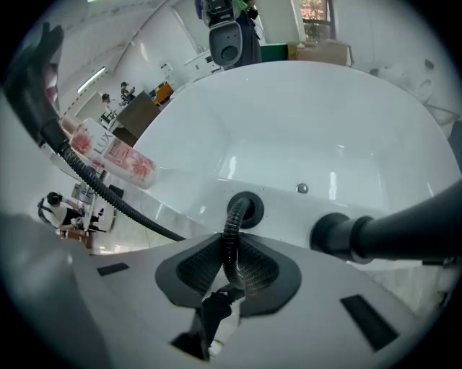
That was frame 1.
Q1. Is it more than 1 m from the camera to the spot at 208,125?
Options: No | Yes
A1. No

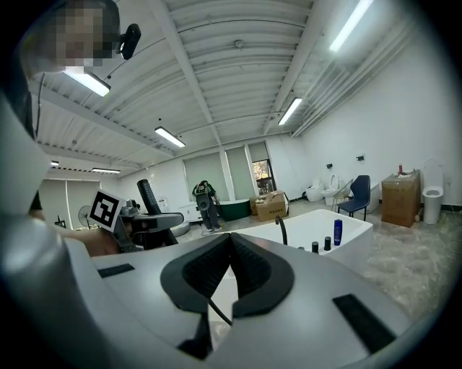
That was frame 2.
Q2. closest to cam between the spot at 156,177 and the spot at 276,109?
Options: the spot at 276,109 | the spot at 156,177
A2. the spot at 276,109

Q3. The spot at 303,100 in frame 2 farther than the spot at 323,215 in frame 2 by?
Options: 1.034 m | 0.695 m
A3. 1.034 m

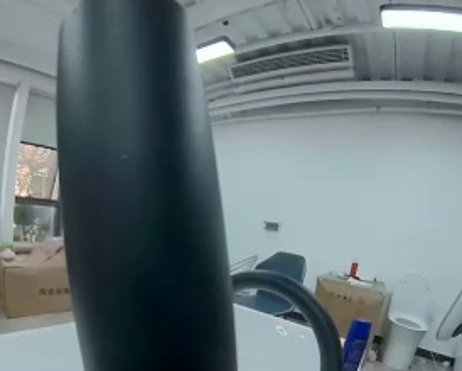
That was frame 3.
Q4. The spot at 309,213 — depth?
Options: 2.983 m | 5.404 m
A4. 2.983 m

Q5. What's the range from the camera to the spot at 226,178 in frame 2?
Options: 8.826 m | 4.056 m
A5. 4.056 m

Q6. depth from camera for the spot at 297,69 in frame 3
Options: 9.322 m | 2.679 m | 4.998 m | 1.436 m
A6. 2.679 m

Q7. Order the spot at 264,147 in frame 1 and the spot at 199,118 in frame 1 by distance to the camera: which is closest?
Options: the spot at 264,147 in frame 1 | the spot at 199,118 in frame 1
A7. the spot at 199,118 in frame 1

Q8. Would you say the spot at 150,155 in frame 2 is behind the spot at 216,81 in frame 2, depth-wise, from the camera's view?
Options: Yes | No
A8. Yes

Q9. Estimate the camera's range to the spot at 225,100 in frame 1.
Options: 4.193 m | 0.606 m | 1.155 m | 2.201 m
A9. 0.606 m

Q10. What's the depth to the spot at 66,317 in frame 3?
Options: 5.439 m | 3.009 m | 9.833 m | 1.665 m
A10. 1.665 m

